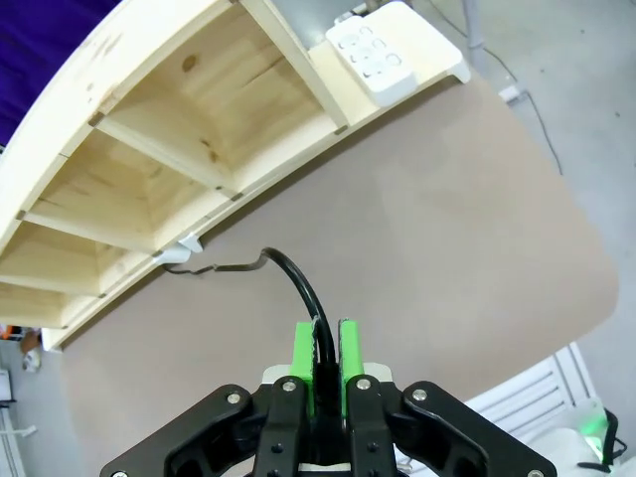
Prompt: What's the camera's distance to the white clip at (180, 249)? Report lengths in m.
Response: 0.613 metres

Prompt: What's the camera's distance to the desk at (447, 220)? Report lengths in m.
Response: 0.477 metres

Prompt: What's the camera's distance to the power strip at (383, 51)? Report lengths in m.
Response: 0.471 metres

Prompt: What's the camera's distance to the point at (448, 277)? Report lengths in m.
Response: 0.460 metres

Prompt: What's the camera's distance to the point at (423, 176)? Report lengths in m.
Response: 0.503 metres

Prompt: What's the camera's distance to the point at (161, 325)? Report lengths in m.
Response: 0.638 metres

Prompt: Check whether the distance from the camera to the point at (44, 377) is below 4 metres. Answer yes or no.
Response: Yes

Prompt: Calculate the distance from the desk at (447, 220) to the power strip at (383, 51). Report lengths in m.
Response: 0.264 metres

